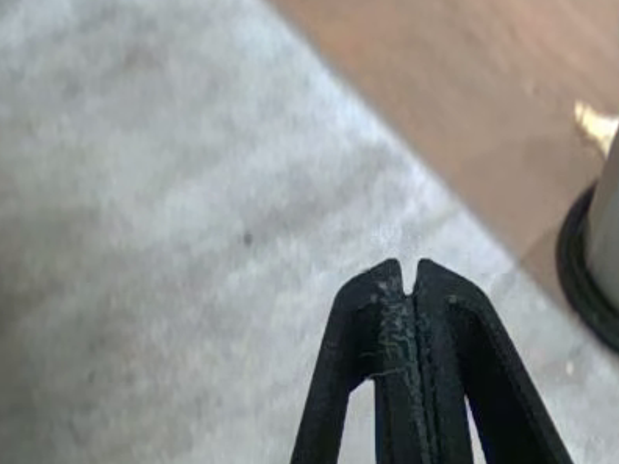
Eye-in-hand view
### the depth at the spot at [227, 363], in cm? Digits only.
89.2

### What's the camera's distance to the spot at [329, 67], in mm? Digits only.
1110

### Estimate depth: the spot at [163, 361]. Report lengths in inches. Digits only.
35.2

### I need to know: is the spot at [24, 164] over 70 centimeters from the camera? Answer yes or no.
Yes

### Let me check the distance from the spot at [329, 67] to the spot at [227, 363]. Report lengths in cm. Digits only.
37.4

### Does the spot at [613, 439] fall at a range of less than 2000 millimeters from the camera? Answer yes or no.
Yes

